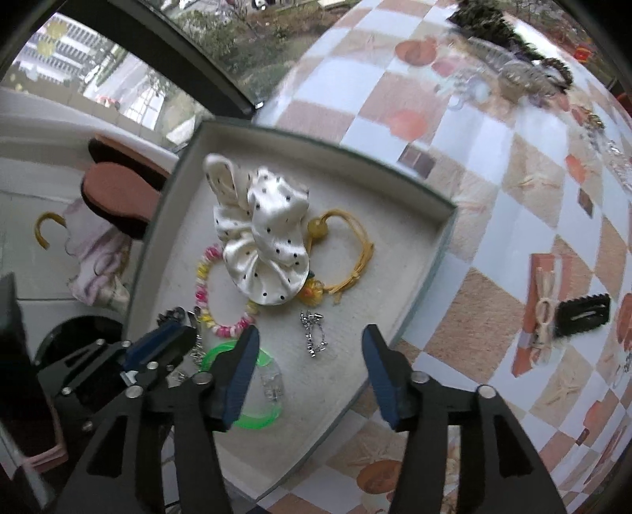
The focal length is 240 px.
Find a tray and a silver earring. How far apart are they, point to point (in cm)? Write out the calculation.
Tray: at (409, 222), depth ≈ 15.0 cm
Silver earring: at (308, 320), depth ≈ 16.7 cm
Offset across the image ≈ 9.5 cm
Depth offset = 16.7 − 15.0 = 1.7 cm
Total distance = √(offset across the image² + depth offset²) = √(9.5² + 1.7²) = 9.7 cm
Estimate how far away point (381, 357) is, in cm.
9.1
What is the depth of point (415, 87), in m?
0.15
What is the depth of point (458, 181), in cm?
14.3
